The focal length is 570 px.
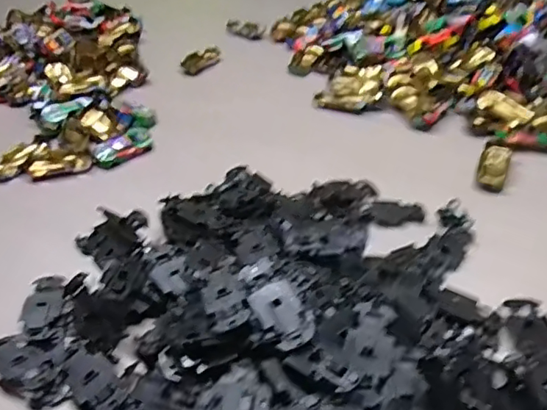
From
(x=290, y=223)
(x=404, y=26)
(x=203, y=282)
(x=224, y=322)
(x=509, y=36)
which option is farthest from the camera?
(x=404, y=26)

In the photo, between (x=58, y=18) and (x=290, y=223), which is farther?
(x=58, y=18)

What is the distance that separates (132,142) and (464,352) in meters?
0.389

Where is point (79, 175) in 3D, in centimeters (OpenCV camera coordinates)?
(-19.6, -2.9, 57.7)

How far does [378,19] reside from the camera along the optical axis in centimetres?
74.6

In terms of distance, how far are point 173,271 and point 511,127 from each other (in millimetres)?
385

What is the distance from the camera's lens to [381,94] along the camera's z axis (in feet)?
2.160

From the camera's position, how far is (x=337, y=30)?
2.484 ft

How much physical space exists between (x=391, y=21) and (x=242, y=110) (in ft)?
0.778

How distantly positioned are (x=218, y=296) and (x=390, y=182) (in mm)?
228

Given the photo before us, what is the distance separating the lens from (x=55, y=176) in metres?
0.579

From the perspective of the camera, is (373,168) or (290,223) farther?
(373,168)

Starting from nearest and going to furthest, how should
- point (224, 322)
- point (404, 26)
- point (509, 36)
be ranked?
point (224, 322)
point (509, 36)
point (404, 26)

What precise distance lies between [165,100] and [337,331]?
0.412 meters

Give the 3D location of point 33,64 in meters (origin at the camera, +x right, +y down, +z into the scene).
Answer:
(-0.300, -0.176, 0.713)

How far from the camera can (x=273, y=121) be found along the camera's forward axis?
0.644 meters

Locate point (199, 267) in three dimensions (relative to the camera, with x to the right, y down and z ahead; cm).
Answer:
(-5.6, 4.8, 43.3)

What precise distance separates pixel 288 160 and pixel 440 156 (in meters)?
0.153

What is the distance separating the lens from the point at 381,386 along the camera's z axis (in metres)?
0.357

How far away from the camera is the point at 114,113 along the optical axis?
2.091ft

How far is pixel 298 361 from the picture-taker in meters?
0.365

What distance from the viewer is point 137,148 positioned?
59.9cm

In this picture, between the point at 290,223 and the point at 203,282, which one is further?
the point at 290,223
